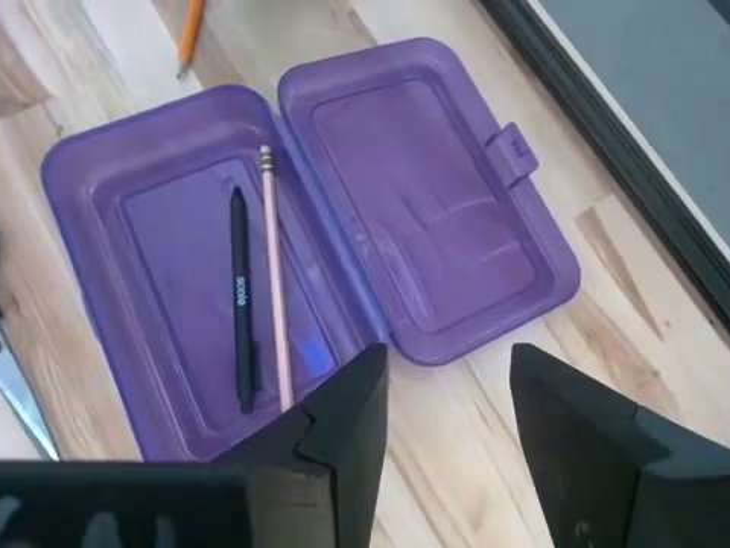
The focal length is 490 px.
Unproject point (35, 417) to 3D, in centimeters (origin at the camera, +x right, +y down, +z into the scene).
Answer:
(-18.7, 8.2, 29.4)

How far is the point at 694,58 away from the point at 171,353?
1.733m

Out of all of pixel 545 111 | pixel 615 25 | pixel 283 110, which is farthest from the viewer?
pixel 615 25

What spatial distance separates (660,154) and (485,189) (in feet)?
4.148

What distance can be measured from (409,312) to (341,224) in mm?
71

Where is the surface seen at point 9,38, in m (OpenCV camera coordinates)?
(-0.248, -0.165, 0.364)

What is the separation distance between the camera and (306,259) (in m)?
0.327

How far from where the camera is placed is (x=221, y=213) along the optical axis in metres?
0.334

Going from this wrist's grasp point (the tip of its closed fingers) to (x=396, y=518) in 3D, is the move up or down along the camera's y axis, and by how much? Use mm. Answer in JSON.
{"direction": "down", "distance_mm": 125}

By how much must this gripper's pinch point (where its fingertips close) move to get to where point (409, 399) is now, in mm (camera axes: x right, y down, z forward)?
(10, 60, 200)

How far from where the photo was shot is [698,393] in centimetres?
31.6

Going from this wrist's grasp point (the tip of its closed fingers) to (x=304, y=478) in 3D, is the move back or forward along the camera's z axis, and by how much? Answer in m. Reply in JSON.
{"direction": "back", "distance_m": 0.059}

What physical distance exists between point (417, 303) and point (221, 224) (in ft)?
0.456

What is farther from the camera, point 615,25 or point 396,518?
point 615,25

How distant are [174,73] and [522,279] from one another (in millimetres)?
287

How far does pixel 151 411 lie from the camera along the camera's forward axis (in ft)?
0.934

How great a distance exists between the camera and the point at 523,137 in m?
0.333

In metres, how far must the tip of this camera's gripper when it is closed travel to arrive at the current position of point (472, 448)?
0.218

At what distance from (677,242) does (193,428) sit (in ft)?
1.128

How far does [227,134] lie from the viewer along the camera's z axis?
1.117ft

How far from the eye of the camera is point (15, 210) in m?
0.331

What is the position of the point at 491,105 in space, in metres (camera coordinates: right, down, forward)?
(0.097, -0.128, 0.369)

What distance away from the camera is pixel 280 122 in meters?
0.326

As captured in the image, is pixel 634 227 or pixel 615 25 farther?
pixel 615 25

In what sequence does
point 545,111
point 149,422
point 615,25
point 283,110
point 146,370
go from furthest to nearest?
point 615,25 → point 545,111 → point 283,110 → point 146,370 → point 149,422

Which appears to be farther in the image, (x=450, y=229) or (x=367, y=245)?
(x=450, y=229)

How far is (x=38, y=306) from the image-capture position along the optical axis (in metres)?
0.315
